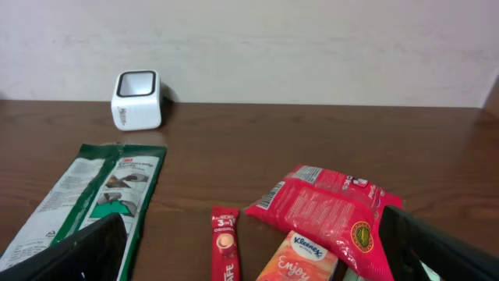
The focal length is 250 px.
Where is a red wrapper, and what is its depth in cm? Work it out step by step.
Pixel: (224, 215)
Endpoints: (212, 243), (236, 243)
Apparent size = 236 - 212 = 24 px
Real size: about 2.6 cm
Depth = focal length * real size / apparent size = 250 * 2.6 / 24 = 27.1 cm
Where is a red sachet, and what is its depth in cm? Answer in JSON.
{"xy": [324, 204], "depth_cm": 27.5}
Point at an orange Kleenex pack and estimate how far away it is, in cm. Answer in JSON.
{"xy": [302, 261], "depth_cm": 23.1}
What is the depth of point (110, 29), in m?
0.53
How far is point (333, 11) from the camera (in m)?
0.50
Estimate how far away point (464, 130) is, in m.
0.50
